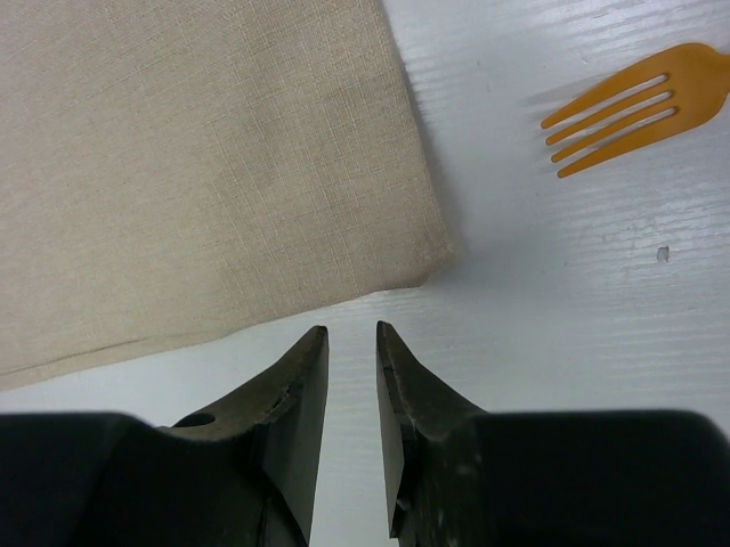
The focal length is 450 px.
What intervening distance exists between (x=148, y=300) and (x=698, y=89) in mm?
222

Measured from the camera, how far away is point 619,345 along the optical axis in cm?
15.7

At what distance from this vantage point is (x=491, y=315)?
0.546 ft

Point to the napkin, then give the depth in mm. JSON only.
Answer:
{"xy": [195, 160], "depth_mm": 176}

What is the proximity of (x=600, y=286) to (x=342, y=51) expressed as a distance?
11.6 centimetres

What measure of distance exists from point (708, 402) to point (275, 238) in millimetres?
169

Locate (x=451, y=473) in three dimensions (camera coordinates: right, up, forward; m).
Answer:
(0.008, -0.020, 0.045)

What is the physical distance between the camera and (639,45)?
12.3 cm

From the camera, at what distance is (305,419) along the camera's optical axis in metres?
0.108

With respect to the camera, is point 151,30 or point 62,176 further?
point 62,176

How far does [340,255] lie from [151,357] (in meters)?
0.122

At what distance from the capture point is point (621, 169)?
136mm

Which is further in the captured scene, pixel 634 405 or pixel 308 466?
pixel 634 405

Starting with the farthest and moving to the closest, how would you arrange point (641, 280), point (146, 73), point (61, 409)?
1. point (61, 409)
2. point (146, 73)
3. point (641, 280)

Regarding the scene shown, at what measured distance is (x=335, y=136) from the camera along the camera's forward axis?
0.514 ft

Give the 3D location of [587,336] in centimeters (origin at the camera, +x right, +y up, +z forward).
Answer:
(7.9, -2.1, 15.9)

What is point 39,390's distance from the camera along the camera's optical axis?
265 millimetres

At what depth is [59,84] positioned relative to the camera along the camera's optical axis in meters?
0.180
